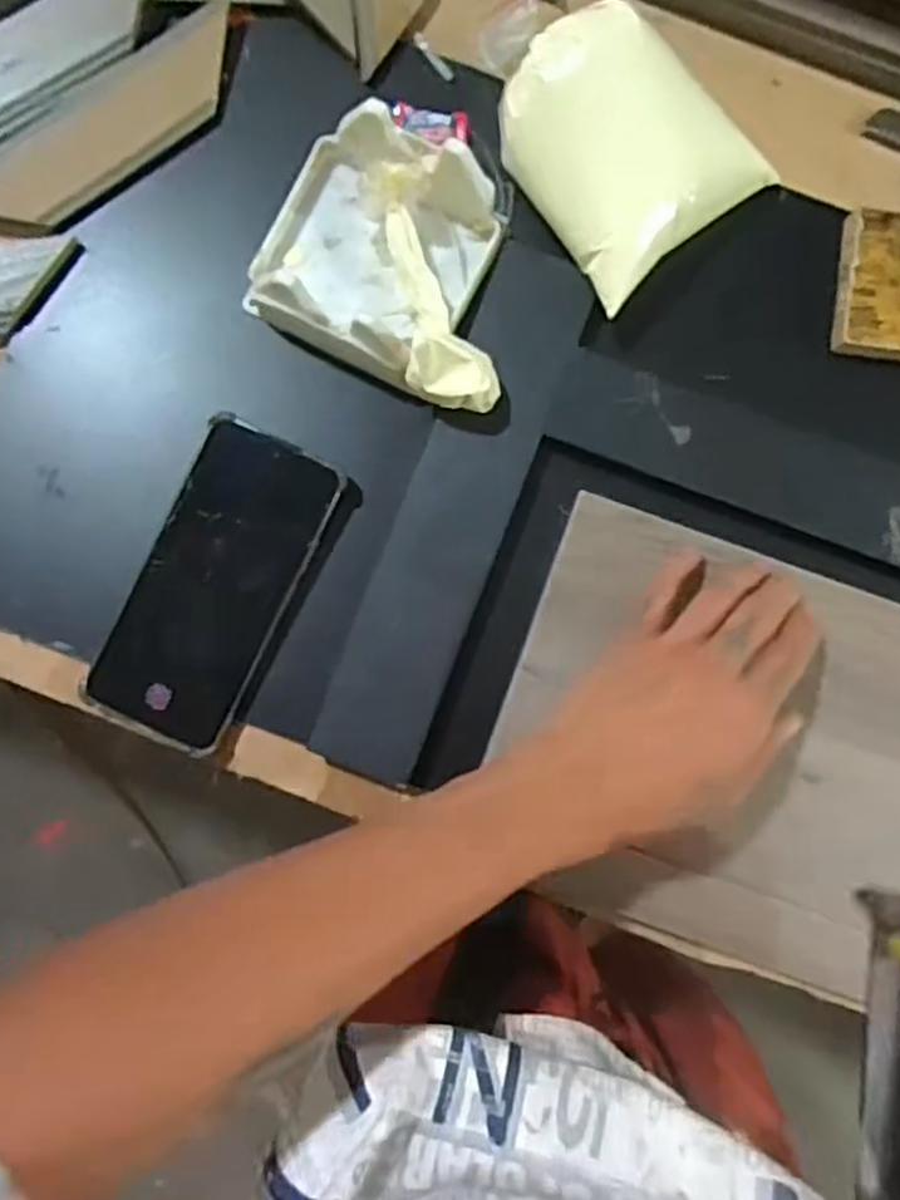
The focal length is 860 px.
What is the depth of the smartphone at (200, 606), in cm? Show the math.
Edges: (289, 443), (145, 732)
True size across the line of sight ≈ 16.5 cm
Size in the image = sqrt((289 - 145)^2 + (732 - 443)^2) = 323 px
Depth = focal length * true size / size in the image = 860 * 16.5 / 323 = 43.9 cm
